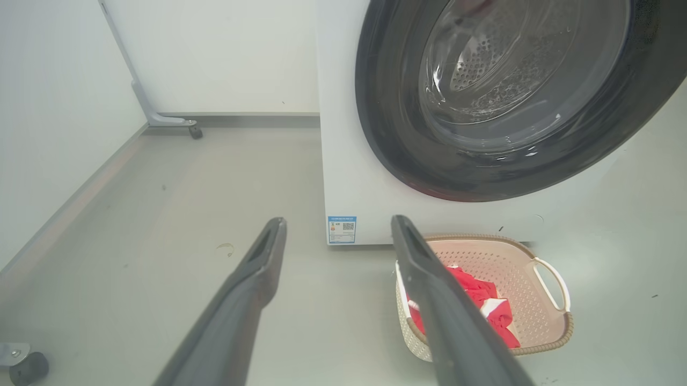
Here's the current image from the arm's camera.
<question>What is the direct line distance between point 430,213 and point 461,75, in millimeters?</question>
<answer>302</answer>
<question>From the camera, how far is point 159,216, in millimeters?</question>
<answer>819</answer>
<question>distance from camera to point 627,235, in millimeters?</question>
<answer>780</answer>
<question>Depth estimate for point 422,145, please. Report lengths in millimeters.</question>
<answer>451</answer>
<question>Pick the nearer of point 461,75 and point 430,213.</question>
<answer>point 461,75</answer>
